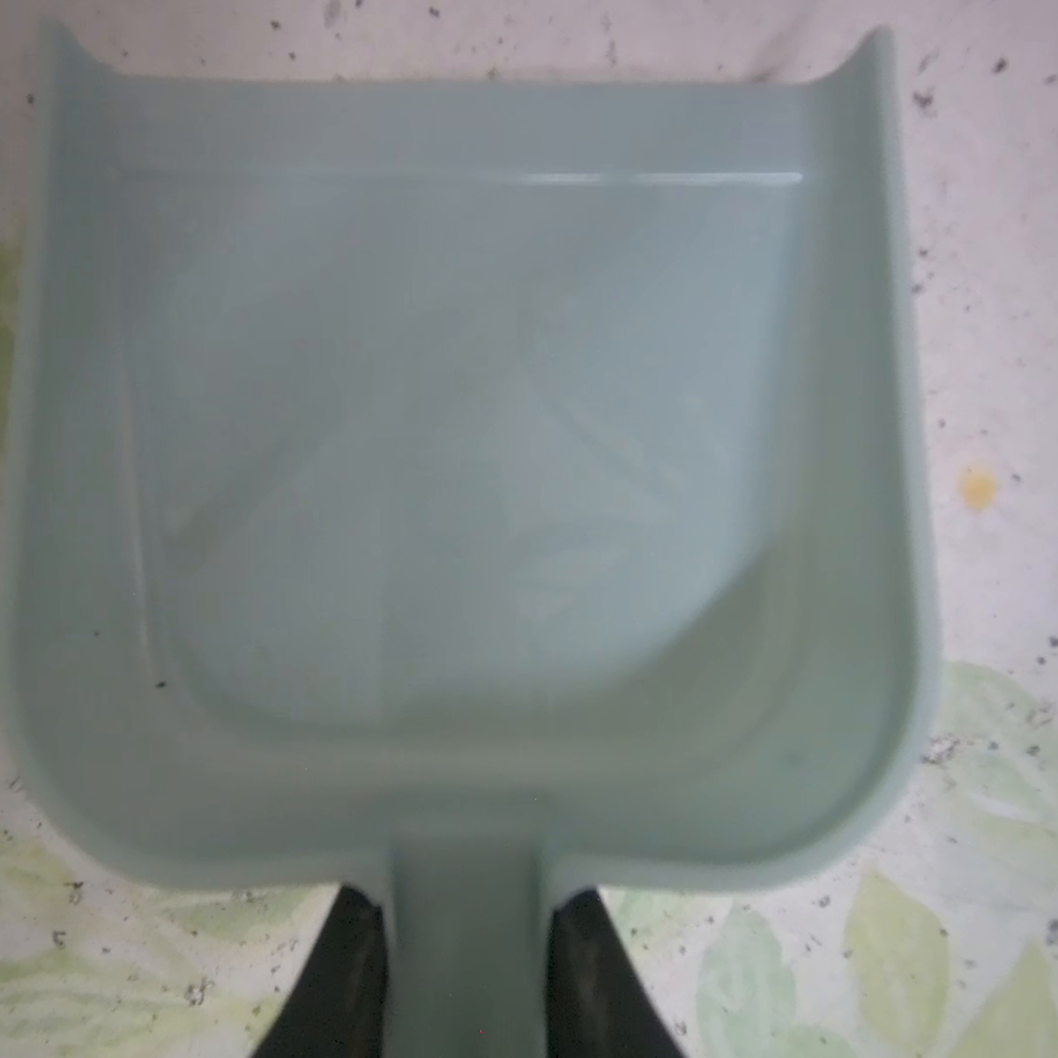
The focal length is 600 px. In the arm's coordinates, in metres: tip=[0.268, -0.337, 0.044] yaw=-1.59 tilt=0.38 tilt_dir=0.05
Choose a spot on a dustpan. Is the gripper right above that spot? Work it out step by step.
Dustpan: pixel (614, 376)
Spot straight below the gripper: (463, 854)
Offset right in the image: about 0.029 m
Offset up in the image: about 0.073 m
Image right, in the arm's axes = (cos(yaw), sin(yaw)) = (cos(-1.59), sin(-1.59)) = (-0.019, -1.000)
Image up, in the arm's axes = (-sin(yaw), cos(yaw)) = (1.000, -0.019)
Move = offset right * image right + offset up * image up = 0.029 * (-0.019, -1.000) + 0.073 * (1.000, -0.019) = (0.072, -0.030) m
Target = tip + move = (0.268, -0.337) + (0.072, -0.030) = (0.340, -0.367) m
Length of the move = sqrt(0.072^2 + (-0.030)^2) = 0.078 m
Lined up (within 0.02 m)? 0.078 >= 0.02, so no
